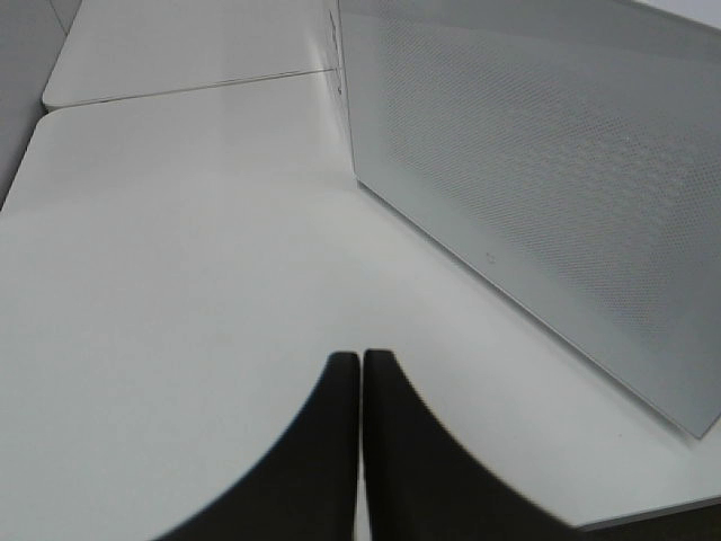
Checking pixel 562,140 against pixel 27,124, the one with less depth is pixel 562,140.
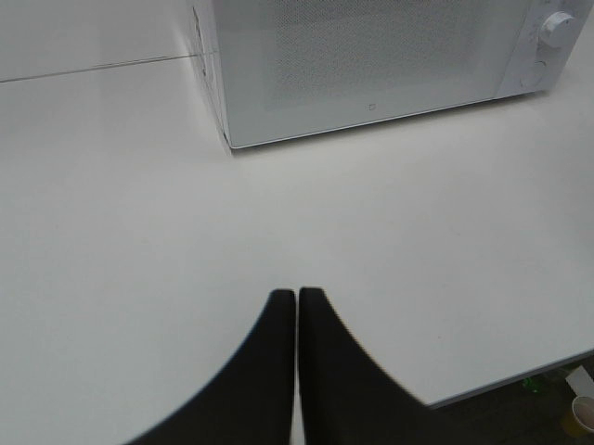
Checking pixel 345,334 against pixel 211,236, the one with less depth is pixel 345,334.
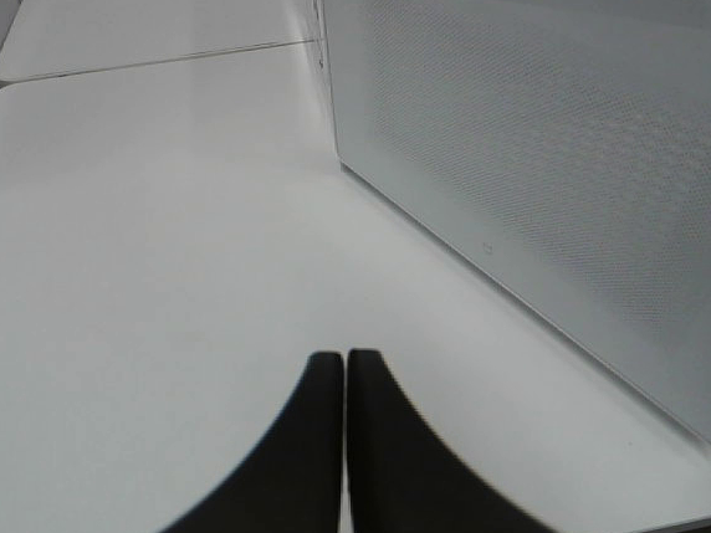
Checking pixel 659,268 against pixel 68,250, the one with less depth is pixel 659,268.
